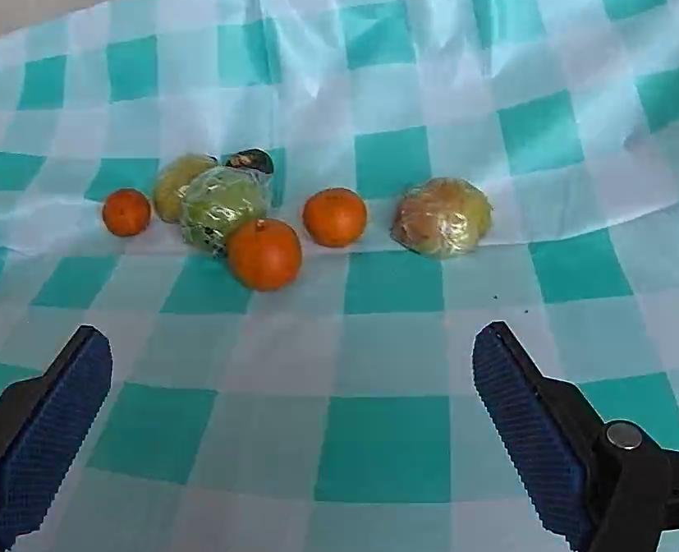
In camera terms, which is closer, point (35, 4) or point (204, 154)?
point (204, 154)

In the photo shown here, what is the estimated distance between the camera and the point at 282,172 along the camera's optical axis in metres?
0.396

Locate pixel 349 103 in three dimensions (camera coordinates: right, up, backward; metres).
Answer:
(0.009, 0.136, -0.386)

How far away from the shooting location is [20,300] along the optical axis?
1.076ft

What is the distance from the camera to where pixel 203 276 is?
32.7 centimetres

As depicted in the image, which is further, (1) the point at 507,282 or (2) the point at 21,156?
(2) the point at 21,156

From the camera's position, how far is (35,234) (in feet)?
1.197

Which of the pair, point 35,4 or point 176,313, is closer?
point 176,313

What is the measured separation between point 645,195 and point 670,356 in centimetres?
11.8

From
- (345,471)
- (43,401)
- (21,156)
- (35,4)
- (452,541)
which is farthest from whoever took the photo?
(35,4)

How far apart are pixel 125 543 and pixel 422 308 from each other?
0.640ft

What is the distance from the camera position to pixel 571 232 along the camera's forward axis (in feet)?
1.005

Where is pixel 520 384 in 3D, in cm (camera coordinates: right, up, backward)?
(3.5, -2.2, -9.3)

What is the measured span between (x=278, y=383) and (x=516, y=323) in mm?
129

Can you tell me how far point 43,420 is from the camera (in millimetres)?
77

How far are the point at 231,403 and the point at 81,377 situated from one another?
0.523 ft

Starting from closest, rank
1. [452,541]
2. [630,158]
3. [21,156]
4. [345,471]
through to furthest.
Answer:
[452,541] → [345,471] → [630,158] → [21,156]

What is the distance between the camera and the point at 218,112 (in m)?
0.405

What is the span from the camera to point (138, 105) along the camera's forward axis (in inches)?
16.18

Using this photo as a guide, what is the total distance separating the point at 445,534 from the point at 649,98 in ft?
1.046

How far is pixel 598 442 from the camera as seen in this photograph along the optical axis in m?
0.074

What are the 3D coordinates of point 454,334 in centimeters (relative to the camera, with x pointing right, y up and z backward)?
(6.1, -3.2, -26.4)

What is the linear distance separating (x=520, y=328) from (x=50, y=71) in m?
0.478
